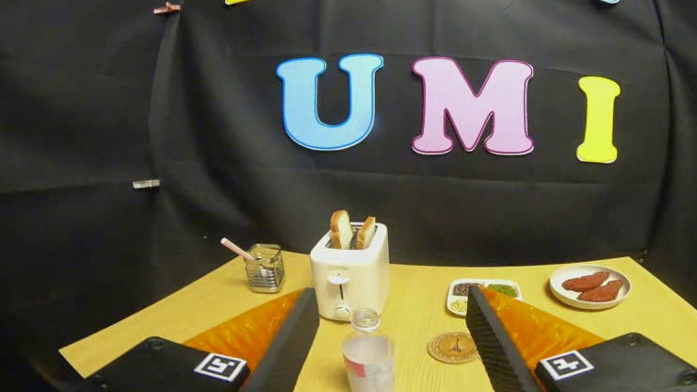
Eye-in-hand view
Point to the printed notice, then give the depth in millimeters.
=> I don't see a printed notice.
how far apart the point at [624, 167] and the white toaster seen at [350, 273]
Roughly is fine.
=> Around 919mm.
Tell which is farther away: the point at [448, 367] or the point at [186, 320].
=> The point at [186, 320].
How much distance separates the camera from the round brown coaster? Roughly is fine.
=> Around 432mm.
